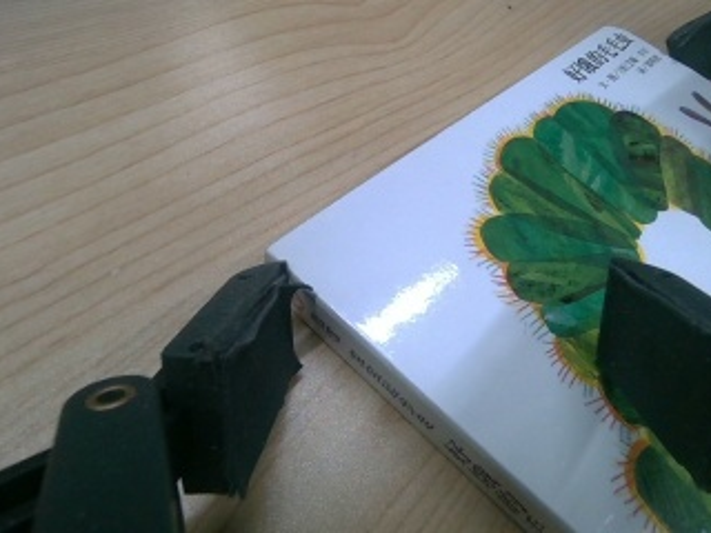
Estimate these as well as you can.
Prompt: Does the surface at column 707, row 465 or the surface at column 621, row 32 sit farther from the camera?
a) the surface at column 621, row 32
b) the surface at column 707, row 465
Response: a) the surface at column 621, row 32

Prompt: How far from the camera would you say the surface at column 118, row 129 is?
a) 3.6 inches
b) 12.7 inches
c) 5.4 inches
d) 8.3 inches
Response: c) 5.4 inches

Prompt: How far does the surface at column 556, row 418 lie from the point of view of this shot?
a) 3.4 inches
b) 7.1 inches
Response: a) 3.4 inches

